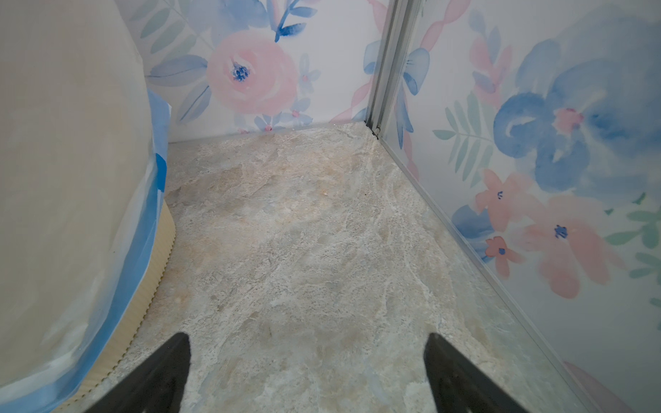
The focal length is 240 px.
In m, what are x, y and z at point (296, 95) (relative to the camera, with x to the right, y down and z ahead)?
(-0.067, -0.193, 0.450)

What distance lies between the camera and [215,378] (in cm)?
19.7

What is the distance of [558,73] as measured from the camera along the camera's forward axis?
0.760 feet

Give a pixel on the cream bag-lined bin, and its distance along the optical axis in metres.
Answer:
[56,179], 0.109 metres

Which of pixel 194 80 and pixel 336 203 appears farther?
pixel 194 80

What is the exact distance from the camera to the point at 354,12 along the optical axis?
392 millimetres

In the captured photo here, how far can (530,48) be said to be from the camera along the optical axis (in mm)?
247

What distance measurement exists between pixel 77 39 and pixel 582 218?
38.9 cm

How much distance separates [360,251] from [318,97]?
307mm

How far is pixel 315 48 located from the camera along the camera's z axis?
1.339ft

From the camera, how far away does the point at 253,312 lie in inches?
9.25

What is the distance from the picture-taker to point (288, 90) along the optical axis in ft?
1.44

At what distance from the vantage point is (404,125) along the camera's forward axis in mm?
463

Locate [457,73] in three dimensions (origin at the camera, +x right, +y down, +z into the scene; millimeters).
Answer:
(165, -163, 332)

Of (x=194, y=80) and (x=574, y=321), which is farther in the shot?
(x=194, y=80)

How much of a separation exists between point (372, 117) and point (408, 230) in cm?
28.1

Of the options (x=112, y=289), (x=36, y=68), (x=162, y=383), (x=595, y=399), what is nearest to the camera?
(x=162, y=383)

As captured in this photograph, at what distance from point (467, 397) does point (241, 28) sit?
1.472ft
